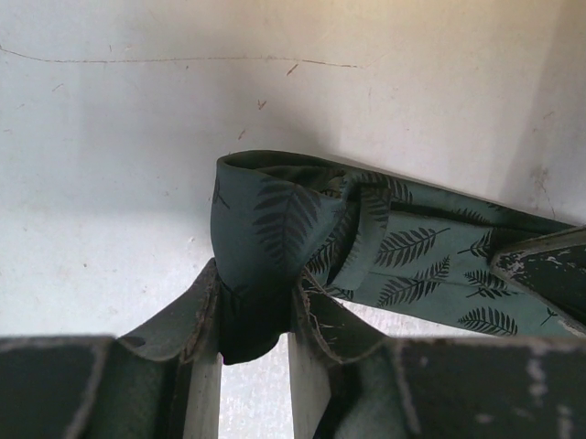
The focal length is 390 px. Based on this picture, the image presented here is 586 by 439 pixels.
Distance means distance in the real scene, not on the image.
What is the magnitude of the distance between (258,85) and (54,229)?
108 mm

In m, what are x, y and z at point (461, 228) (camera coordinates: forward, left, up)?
(0.199, -0.082, -0.004)

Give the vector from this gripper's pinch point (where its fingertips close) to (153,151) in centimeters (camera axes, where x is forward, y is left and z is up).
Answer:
(1.5, 4.6, 4.7)

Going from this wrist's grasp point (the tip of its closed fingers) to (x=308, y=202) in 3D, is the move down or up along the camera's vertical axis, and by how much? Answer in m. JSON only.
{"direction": "up", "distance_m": 0.023}

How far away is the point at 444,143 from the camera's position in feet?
0.626

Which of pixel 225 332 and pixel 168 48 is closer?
pixel 225 332

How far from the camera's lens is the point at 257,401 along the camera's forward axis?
20.9 cm

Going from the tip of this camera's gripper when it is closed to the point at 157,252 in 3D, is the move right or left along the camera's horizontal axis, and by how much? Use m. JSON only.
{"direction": "left", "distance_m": 0.049}

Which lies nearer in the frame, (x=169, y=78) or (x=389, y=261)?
(x=169, y=78)

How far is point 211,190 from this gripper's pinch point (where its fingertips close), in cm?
4.6

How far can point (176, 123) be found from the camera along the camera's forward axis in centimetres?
16.3

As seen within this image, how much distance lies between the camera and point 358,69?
0.173 meters

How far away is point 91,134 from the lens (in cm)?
15.6

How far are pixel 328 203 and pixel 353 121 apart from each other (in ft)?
0.244

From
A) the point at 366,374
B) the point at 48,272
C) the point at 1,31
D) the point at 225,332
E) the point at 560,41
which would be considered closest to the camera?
the point at 366,374

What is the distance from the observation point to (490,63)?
0.608ft

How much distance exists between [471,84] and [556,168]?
0.067 metres

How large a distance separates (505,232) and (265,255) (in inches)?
5.80

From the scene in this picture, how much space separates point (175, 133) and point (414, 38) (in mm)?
111

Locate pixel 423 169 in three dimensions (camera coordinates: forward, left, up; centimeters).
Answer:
(19.2, -6.2, 2.4)

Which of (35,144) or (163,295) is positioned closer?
(35,144)

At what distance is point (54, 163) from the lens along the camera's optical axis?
156 millimetres

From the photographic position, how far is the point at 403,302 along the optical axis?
0.663ft

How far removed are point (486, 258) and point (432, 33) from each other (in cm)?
11.2

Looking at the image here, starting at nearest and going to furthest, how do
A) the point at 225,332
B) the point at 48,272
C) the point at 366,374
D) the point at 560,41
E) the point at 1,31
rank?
the point at 366,374, the point at 225,332, the point at 1,31, the point at 48,272, the point at 560,41

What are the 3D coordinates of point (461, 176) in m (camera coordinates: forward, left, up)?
(0.198, -0.082, 0.021)

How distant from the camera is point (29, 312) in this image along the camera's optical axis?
0.557 feet
